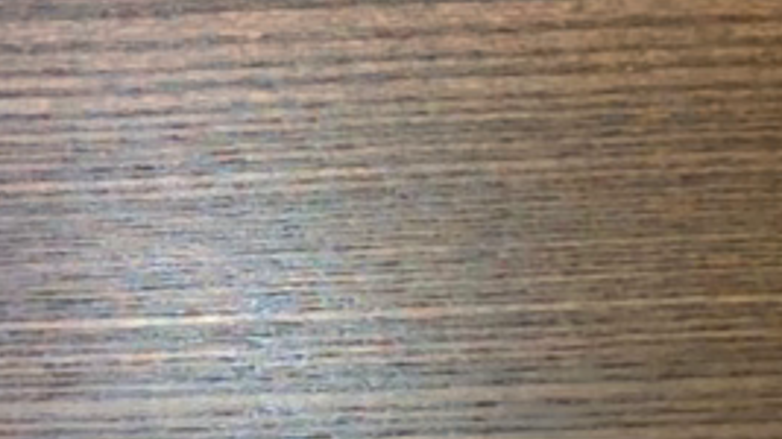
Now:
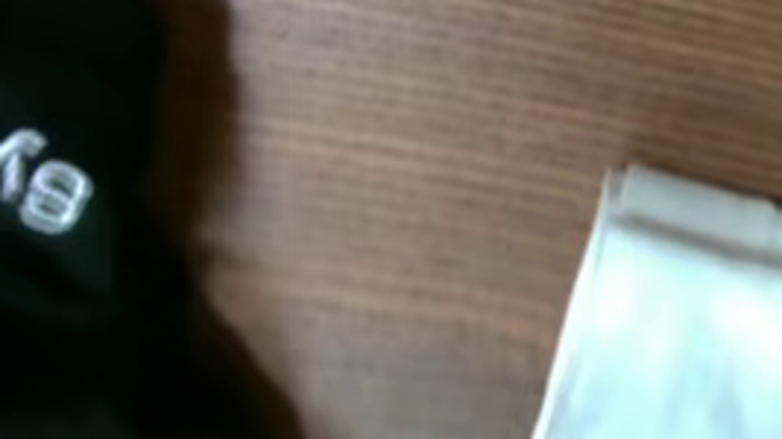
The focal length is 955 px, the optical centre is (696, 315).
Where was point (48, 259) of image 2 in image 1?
out of view
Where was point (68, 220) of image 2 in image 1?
out of view
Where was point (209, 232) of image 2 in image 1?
out of view
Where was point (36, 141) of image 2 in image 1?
out of view
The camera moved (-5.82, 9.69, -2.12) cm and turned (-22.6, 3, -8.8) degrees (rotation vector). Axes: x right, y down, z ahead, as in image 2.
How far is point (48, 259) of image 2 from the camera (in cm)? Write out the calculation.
In image 1: out of view, so can't triangulate
Depth ≈ 13.4 cm
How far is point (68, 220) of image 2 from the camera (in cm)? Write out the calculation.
In image 1: out of view, so can't triangulate
Depth ≈ 13.2 cm
